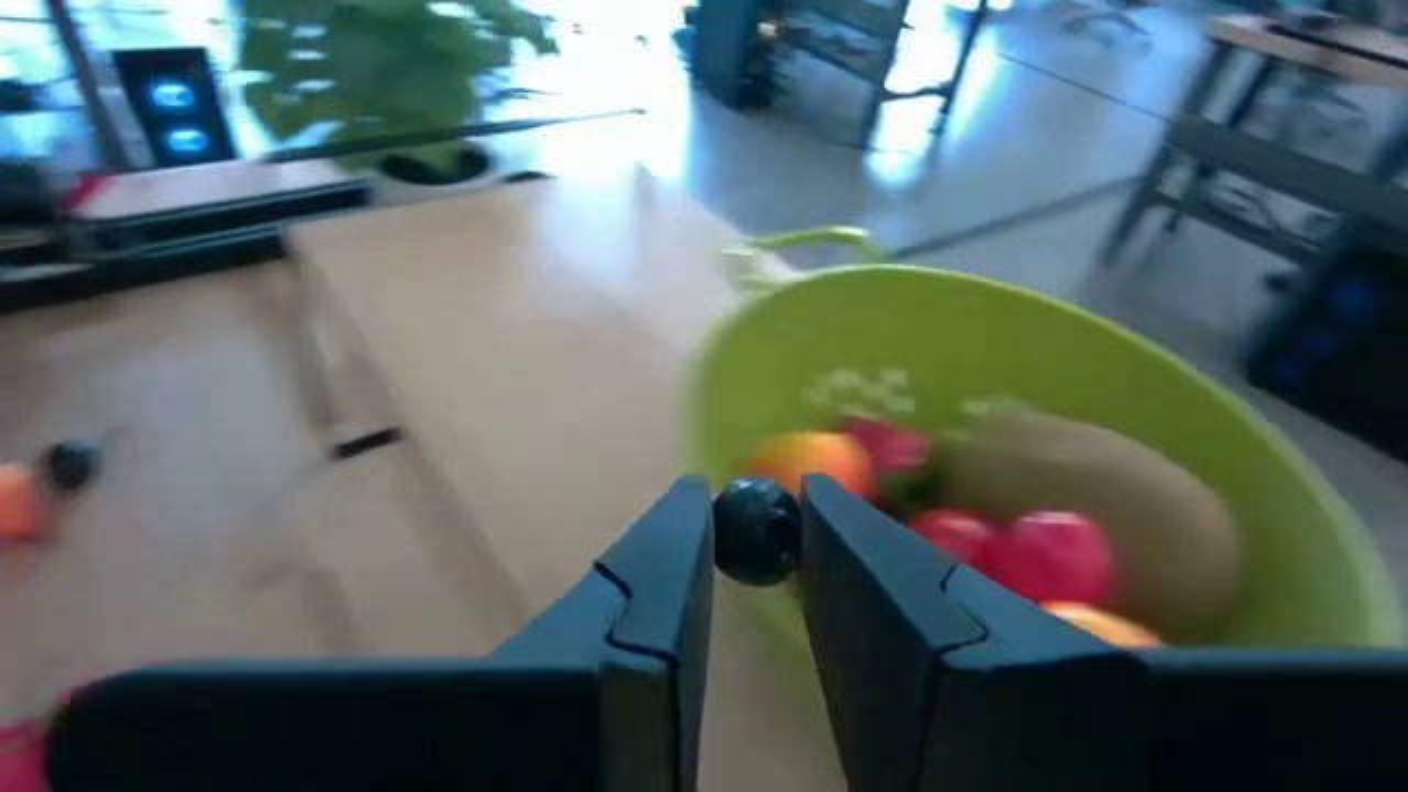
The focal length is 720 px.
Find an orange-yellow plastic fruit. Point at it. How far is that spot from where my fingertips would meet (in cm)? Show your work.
Where the fingertips would meet: at (766, 513), depth ≈ 10.9 cm
Orange-yellow plastic fruit: at (795, 454), depth ≈ 18.9 cm
Ahead = object depth − fingertip depth = 18.9 − 10.9 = 8.0 cm
Right of the fingertips ≈ 1.5 cm
Down from the fingertips ≈ -0.2 cm
Straight-line distance = √(ahead² + right² + down²) = √(8.0² + 1.5² + (-0.2)²) = 8.1 cm
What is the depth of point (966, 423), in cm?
23.0
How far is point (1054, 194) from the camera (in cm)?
305.9
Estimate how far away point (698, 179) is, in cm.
273.3
